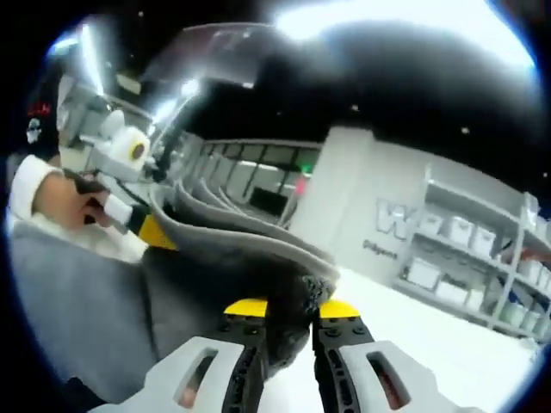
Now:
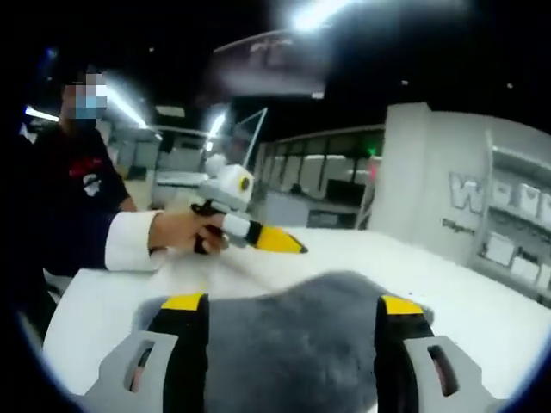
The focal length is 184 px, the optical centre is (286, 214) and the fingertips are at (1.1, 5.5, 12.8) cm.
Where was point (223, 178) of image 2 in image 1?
[116, 141]
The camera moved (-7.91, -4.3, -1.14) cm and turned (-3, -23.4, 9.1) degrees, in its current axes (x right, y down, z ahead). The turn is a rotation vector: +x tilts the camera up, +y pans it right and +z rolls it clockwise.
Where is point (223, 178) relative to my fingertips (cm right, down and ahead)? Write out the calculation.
Match in image 1: (116, 141)
Lens distortion: too large to triangulate
Depth ≈ 25.4 cm
Right of the camera ≈ -9.3 cm
Down from the camera ≈ -5.2 cm
From the fingertips = (right, down, depth) - fingertips = (-9.3, -5.2, 25.4) - (1.1, 5.5, 12.8) = (-10.4, -10.7, 12.6) cm
Between the fingers? no
